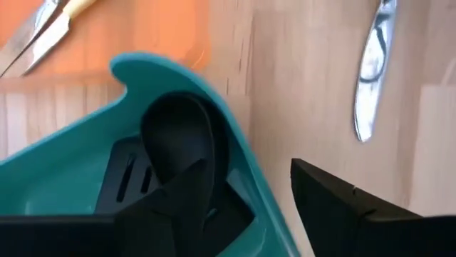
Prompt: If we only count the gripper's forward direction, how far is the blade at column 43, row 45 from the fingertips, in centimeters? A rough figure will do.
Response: 14 centimeters

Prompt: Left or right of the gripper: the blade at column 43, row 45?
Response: left

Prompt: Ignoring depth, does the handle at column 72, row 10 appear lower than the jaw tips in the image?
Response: nope

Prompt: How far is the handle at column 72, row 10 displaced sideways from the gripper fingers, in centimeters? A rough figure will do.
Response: 16 centimeters to the left

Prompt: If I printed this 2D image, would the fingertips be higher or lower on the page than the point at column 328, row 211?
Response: higher

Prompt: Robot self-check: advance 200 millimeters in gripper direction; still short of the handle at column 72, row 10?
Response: nope

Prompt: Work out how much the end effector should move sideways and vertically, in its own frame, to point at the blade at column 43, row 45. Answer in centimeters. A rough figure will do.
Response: 19 centimeters to the left and 6 centimeters up

